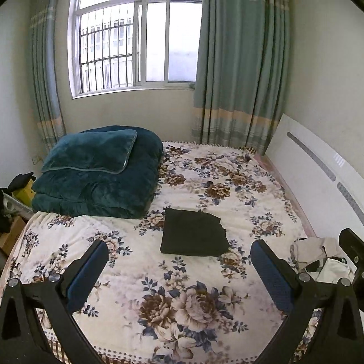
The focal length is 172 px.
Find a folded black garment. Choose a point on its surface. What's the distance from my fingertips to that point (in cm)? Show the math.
Where the fingertips would meet: pixel (180, 233), depth ≈ 13.1 cm
Folded black garment: pixel (193, 234), depth ≈ 83.6 cm
Forward = object depth − fingertip depth = 83.6 − 13.1 = 70.5 cm
Right of the fingertips ≈ 6.5 cm
Down from the fingertips ≈ 18.9 cm
Total distance = √(forward² + right² + down²) = √(70.5² + 6.5² + 18.9²) = 73.3 cm
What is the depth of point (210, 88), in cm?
140.0
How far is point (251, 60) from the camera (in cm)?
117.4
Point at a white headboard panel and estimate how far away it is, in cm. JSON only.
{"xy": [326, 179], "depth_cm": 84.3}
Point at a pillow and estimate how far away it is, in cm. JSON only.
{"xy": [89, 150], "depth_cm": 101.7}
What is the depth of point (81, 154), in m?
1.001
